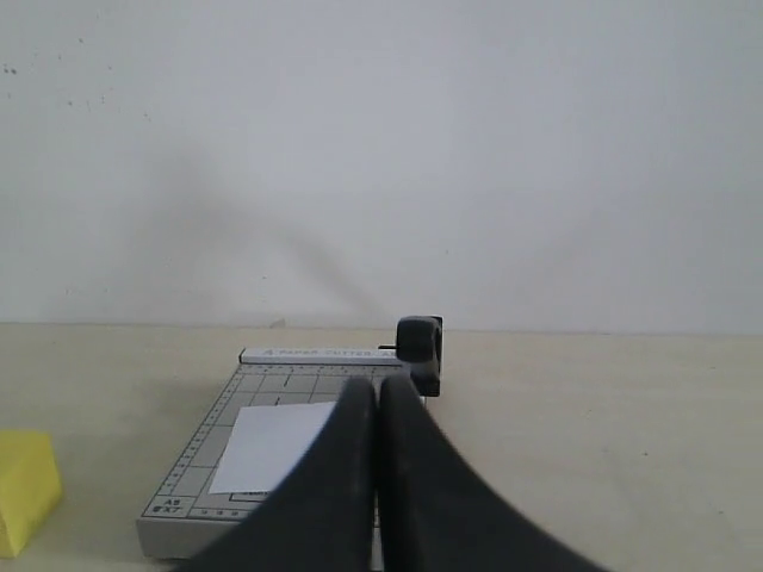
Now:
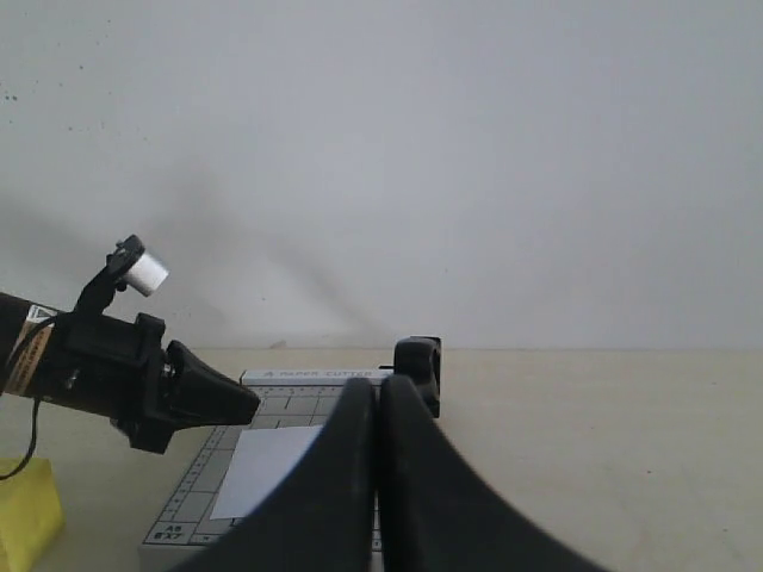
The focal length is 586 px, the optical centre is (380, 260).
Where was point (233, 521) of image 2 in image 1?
[231, 496]
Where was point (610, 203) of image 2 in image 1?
[615, 185]
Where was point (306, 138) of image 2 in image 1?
[309, 115]
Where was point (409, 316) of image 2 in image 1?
[409, 297]
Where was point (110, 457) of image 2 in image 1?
[109, 431]
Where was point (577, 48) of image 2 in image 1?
[585, 26]
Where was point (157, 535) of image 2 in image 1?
[156, 509]
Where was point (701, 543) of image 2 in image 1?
[697, 525]
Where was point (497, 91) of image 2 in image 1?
[503, 69]
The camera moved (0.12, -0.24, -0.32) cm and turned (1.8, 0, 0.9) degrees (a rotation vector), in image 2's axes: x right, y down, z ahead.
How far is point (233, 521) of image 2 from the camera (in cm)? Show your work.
Same point in image 1: (231, 496)
Lens distortion: small
Without the rotation = (231, 496) rotated by (-1.8, 0, -0.9) degrees = (233, 520)
Shift in y = 520 - 521 = -1 px, too small to triangulate
Depth by eye ≈ 39.7 cm
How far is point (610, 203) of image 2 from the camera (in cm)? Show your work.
Same point in image 1: (615, 185)
Lens distortion: small
Without the rotation = (615, 185) rotated by (-1.8, 0, -0.9) degrees = (613, 200)
Shift in x = 613 - 610 = 3 px, too small to triangulate
Depth by eye ≈ 63.4 cm
